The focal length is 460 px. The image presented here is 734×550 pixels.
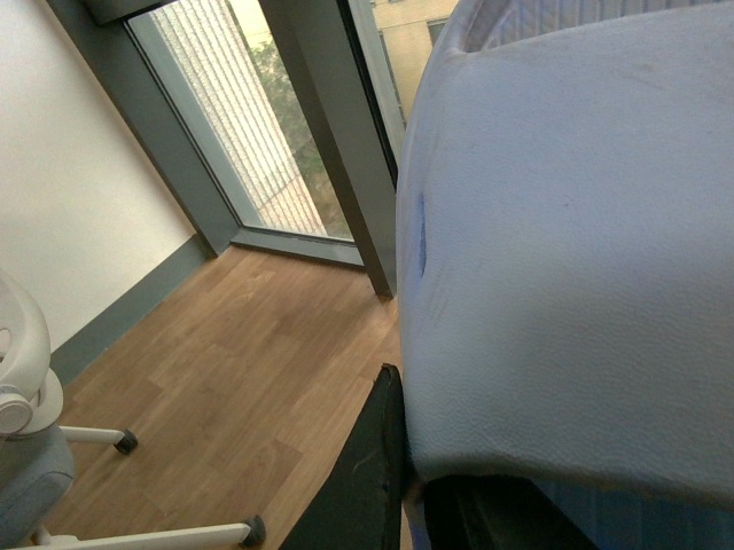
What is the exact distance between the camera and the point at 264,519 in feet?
2.823

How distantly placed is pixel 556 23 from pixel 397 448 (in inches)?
4.23

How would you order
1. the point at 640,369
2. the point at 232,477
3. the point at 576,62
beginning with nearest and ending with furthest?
the point at 640,369 < the point at 576,62 < the point at 232,477

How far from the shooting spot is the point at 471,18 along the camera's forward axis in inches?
4.35

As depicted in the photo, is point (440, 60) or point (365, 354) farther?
point (365, 354)

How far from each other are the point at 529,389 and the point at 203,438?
112.8 cm

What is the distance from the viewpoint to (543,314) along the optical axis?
6.3 centimetres

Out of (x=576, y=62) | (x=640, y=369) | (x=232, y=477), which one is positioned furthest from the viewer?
(x=232, y=477)

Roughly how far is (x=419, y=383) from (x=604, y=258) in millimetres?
34

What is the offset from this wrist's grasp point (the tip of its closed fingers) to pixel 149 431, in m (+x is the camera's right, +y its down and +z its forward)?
(-0.548, 0.353, 1.029)

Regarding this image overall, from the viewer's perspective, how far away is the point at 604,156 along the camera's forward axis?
6.9cm

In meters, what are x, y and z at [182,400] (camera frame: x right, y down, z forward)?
(-0.474, 0.308, 1.176)

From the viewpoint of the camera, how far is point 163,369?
4.259ft

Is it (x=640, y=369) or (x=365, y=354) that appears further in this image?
(x=365, y=354)

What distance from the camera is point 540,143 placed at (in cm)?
7.4

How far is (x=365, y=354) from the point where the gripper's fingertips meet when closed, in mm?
991

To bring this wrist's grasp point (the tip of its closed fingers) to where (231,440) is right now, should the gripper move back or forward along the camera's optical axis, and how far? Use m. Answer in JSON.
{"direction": "forward", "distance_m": 0.923}

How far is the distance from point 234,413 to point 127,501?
0.286m

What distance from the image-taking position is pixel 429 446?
0.070 m

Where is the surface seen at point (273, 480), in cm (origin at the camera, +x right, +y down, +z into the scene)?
(-18.7, 40.1, 91.5)

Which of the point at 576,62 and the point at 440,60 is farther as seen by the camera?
the point at 440,60

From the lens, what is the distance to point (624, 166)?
67 millimetres

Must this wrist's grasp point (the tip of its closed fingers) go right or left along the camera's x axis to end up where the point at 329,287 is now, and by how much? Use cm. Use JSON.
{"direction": "left", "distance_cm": 11.6}

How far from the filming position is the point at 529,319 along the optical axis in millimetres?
64

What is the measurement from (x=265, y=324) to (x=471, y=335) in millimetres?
1276

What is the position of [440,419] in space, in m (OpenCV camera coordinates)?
(0.011, 0.021, 0.069)

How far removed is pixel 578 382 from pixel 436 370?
2.1 cm
